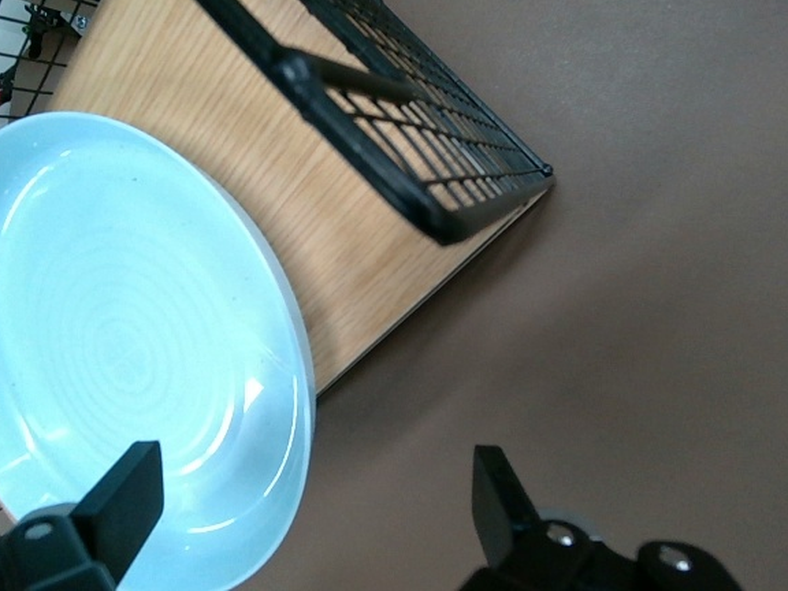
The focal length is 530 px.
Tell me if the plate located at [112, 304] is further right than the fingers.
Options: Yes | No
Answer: No
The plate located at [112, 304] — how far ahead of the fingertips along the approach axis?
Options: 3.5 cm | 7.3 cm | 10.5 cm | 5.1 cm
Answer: 5.1 cm
